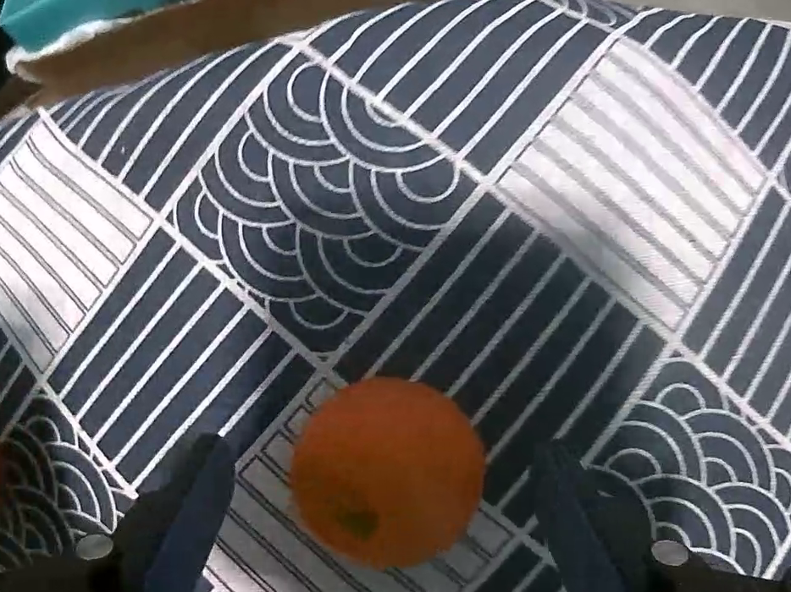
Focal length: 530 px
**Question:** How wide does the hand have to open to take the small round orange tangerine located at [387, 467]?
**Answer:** ~42 mm.

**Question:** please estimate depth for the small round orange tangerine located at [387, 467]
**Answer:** ~105 mm.

